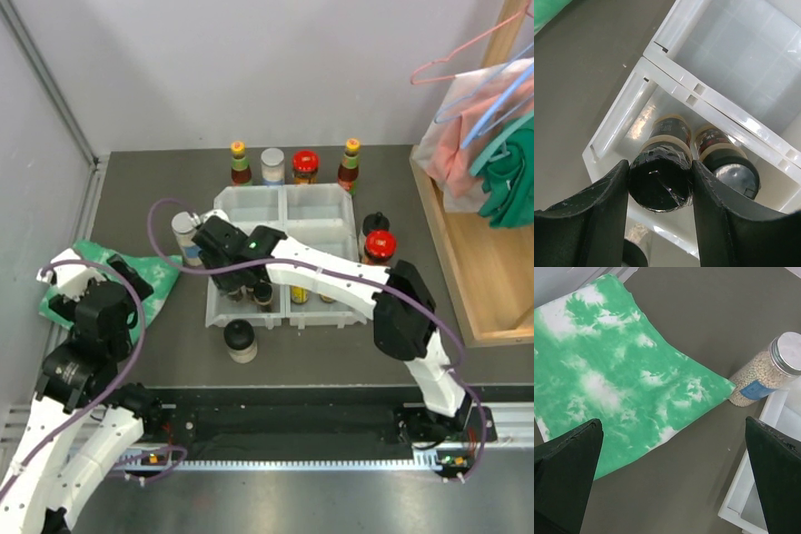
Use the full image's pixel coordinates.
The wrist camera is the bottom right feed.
> sideways move needed to align with the cloth at (605,366)? Tell me briefly.
Estimate: 100 millimetres left.
> How far off are the gripper fingertips from the pale-lidded jar at (772,370)? Answer in a sentence.
It's 214 millimetres.
> Report the distance the cloth at (605,366) lies ahead of the fingertips along the gripper's heading. Tell me briefly.
Approx. 180 millimetres.
